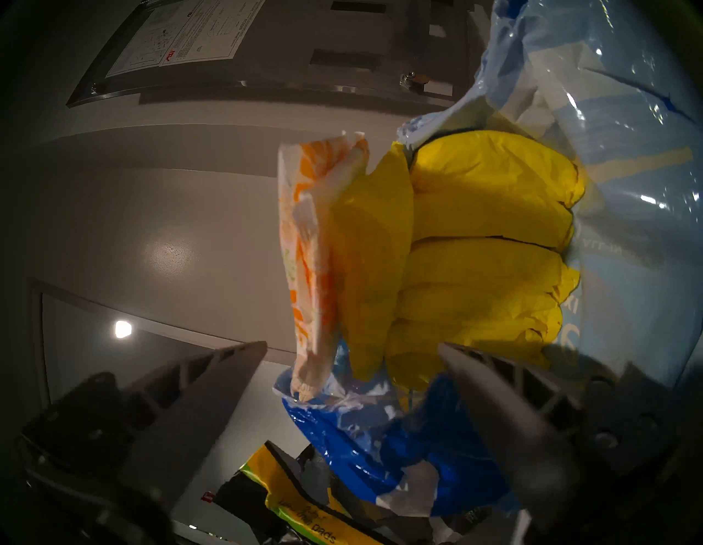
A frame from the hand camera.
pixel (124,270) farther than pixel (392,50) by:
409 mm.
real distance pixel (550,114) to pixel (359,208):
84 mm.
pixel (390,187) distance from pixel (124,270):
935 mm.
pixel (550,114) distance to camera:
88 mm.
